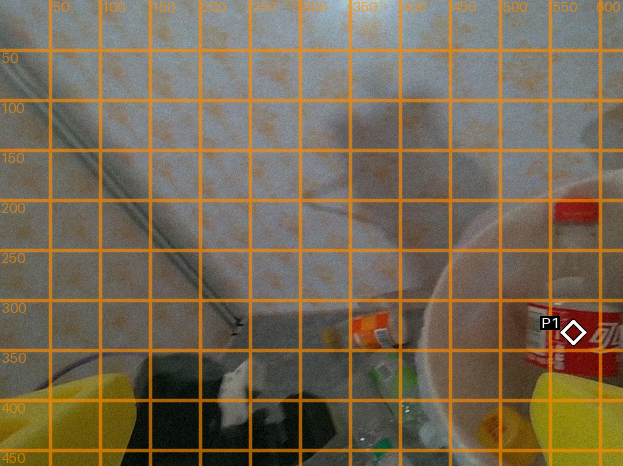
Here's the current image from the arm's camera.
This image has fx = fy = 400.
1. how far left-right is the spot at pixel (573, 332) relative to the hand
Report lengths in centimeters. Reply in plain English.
Roughly 16.7 cm to the right for the spot at pixel (573, 332).
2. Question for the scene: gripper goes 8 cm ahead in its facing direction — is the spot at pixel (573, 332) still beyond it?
yes
